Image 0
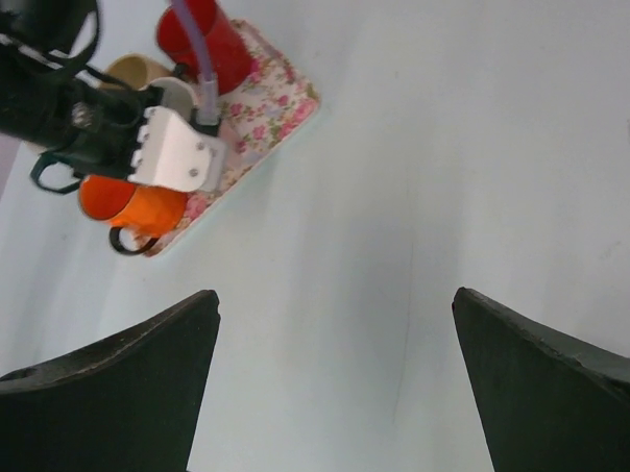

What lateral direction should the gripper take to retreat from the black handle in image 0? right
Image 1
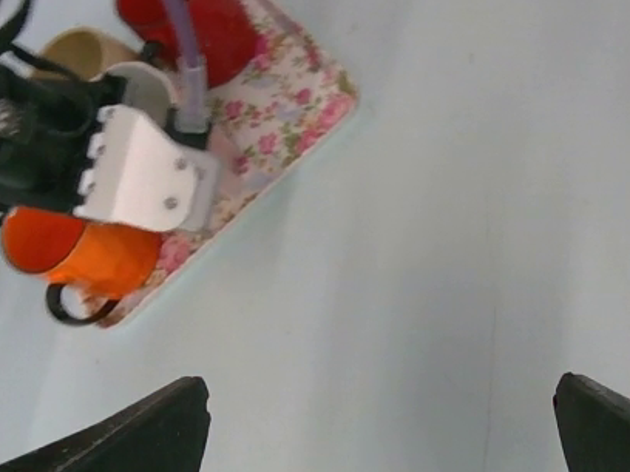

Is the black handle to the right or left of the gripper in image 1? left
